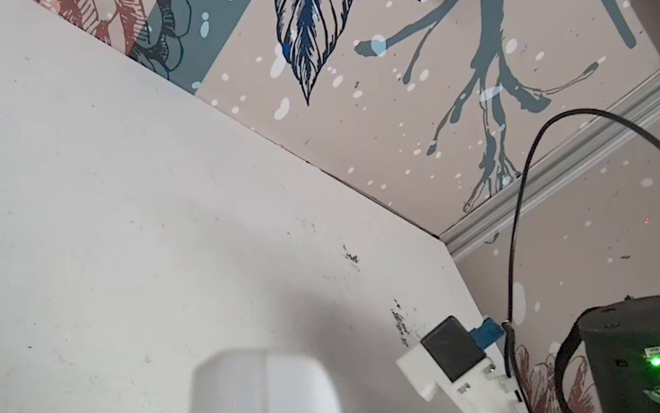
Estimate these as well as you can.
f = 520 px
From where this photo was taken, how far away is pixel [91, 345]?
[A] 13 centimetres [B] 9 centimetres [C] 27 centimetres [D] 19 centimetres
C
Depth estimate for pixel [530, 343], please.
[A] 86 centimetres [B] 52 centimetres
A
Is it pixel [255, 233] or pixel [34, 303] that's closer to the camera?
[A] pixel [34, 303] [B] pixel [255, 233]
A
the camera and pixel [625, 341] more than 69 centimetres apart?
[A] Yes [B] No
B
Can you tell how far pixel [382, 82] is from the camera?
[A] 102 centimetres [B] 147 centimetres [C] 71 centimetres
C
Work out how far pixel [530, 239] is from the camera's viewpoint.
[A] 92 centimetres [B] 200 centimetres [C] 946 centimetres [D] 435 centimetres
A
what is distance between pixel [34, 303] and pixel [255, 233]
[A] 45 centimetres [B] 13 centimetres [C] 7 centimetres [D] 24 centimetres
D
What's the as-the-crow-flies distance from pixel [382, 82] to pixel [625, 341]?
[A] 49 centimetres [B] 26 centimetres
A
